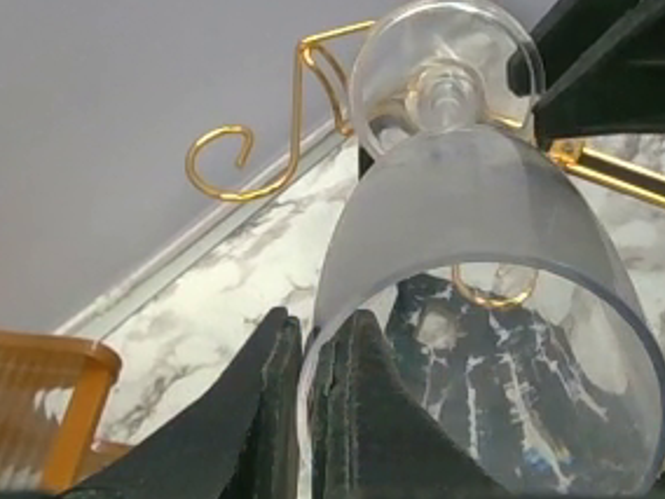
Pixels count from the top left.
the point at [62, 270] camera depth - 0.759 m.
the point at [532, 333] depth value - 0.182 m.
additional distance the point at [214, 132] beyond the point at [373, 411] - 0.658 m.
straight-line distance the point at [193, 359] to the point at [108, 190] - 0.153 m.
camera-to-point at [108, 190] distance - 0.753 m.
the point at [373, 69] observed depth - 0.313 m.
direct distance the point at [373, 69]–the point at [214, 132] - 0.458 m.
